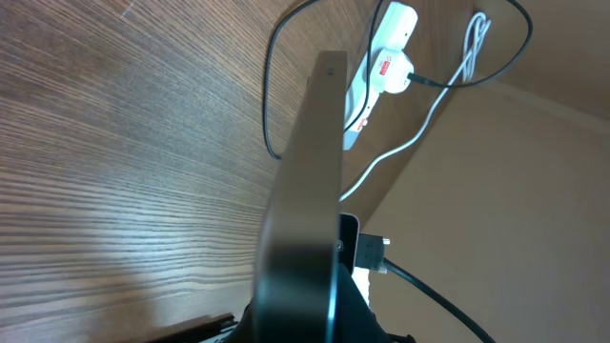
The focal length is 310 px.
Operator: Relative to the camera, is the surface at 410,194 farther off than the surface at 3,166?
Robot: Yep
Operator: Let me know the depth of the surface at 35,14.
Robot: 165 millimeters
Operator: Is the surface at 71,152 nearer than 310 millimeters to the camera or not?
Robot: Yep
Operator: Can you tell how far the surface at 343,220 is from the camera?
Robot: 201 millimeters
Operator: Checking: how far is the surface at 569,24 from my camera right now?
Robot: 528 millimeters
